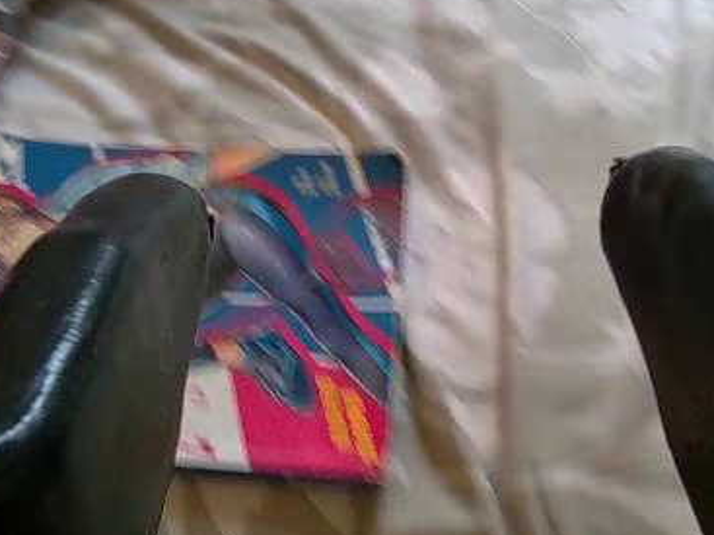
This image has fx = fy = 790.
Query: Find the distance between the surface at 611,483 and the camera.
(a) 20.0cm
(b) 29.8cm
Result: b
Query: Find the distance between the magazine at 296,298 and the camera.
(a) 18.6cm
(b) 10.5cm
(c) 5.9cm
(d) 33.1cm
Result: d
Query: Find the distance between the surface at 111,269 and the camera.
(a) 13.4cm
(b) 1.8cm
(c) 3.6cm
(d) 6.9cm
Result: d
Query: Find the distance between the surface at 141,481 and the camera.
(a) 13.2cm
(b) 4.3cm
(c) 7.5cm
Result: c
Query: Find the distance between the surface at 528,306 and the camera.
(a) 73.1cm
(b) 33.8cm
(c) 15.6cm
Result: b
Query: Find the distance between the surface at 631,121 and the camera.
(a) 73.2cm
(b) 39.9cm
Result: b
